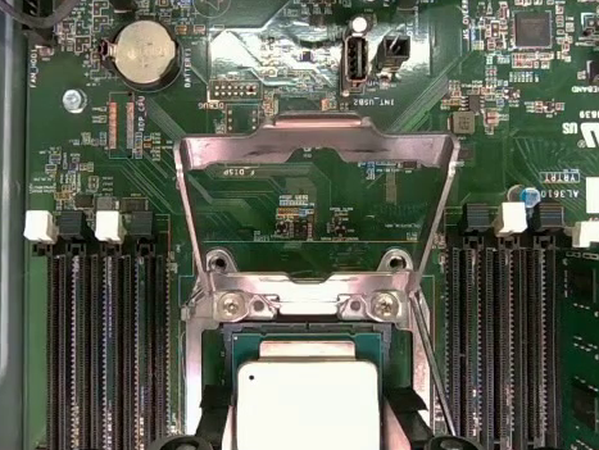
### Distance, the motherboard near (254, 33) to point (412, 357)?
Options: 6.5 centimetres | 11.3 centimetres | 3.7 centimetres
11.3 centimetres

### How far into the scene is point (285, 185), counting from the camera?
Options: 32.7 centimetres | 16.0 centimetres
16.0 centimetres

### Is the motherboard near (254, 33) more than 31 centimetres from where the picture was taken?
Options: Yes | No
No

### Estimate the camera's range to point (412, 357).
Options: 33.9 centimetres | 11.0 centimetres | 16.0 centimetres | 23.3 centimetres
16.0 centimetres

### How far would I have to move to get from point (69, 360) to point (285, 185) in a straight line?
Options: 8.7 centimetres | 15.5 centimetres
8.7 centimetres

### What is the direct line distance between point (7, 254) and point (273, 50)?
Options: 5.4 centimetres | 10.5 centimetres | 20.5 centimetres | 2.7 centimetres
10.5 centimetres

